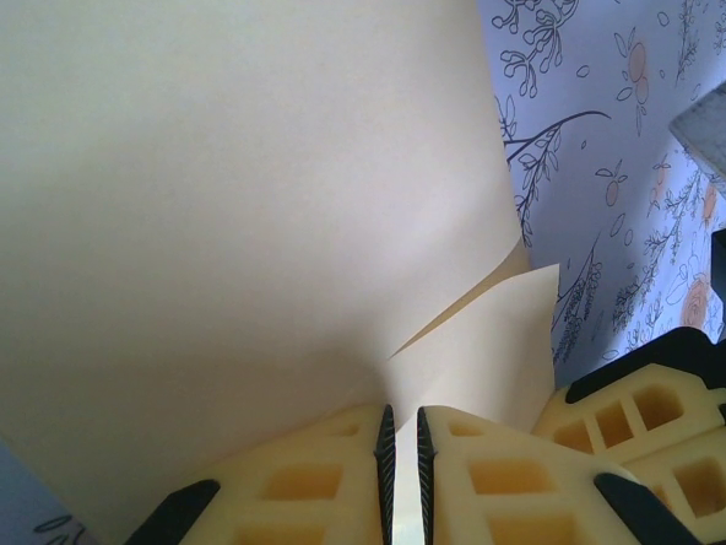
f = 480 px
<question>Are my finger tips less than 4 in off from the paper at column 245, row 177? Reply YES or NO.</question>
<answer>YES.</answer>
